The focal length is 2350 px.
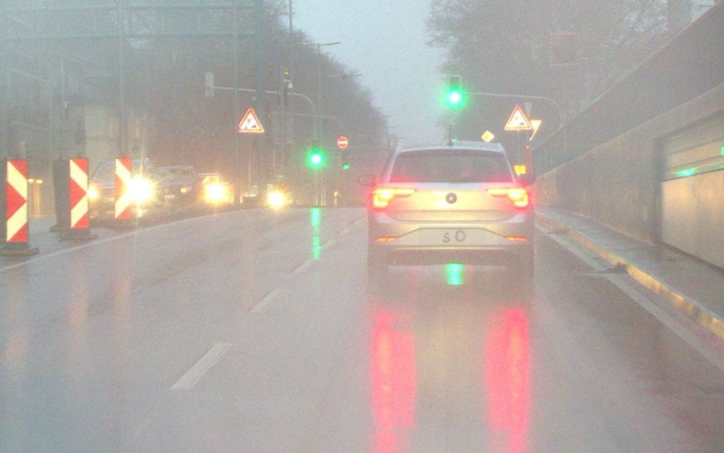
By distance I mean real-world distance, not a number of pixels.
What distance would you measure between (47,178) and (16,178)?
16.1 inches

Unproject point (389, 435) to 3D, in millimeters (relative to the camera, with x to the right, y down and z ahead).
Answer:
(262, 2004, 22788)

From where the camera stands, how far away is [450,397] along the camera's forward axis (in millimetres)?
22762

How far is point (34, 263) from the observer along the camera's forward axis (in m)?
29.3

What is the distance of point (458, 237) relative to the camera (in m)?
22.7

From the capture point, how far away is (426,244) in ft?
74.4

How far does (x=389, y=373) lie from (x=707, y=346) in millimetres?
6180

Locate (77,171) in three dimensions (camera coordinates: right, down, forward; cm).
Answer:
(-416, -79, 3447)

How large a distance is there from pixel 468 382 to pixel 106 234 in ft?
41.7

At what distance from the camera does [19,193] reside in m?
29.3

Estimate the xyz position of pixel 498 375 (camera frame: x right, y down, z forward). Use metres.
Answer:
(1.32, 1.43, 22.76)

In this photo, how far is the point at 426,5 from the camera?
72.7 meters

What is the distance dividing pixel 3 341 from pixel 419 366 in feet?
15.7

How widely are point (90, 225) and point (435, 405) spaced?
12.7 metres

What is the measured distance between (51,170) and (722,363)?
1491 centimetres

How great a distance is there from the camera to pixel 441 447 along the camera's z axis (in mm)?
22817

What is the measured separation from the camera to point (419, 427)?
896 inches

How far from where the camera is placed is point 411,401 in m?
22.7
